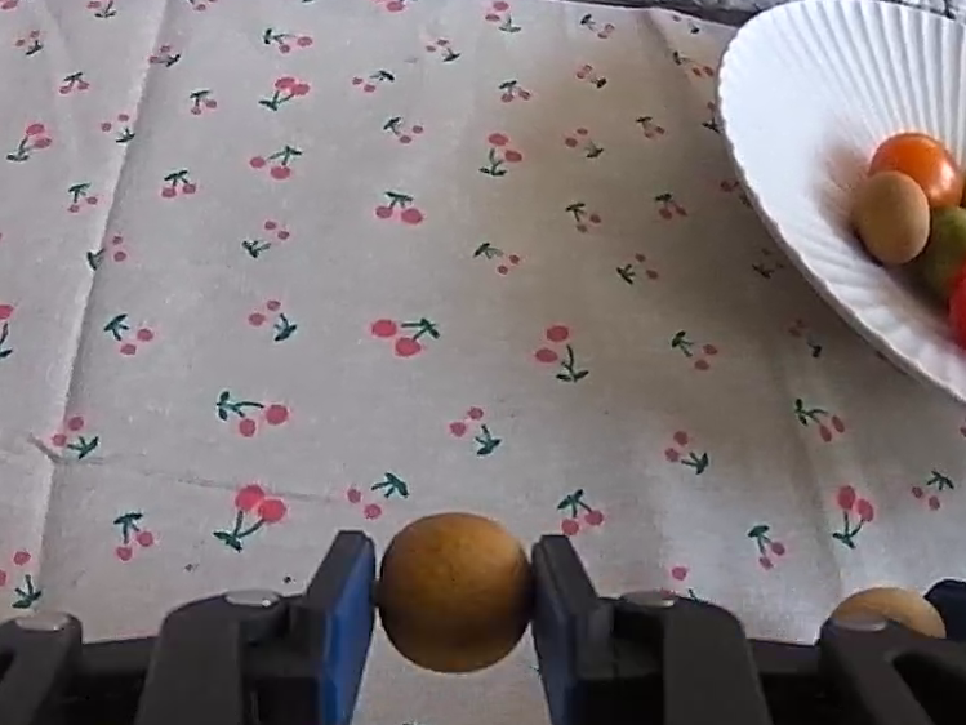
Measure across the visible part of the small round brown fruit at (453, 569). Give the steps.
Physical size ≈ 2.5 cm
Endpoints: (453, 512), (453, 675)
Size in pixels = 675 - 512 = 163 px
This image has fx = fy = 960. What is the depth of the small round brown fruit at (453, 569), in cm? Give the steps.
Depth = focal length · physical size / size in pixels = 960 · 2.5 / 163 = 14.7 cm
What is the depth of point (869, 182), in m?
0.283
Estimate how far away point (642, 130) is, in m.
0.331
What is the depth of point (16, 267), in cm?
25.8
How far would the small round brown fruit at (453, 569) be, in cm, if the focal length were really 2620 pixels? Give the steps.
Depth = focal length · physical size / size in pixels = 2620 · 2.5 / 163 = 40.2 cm
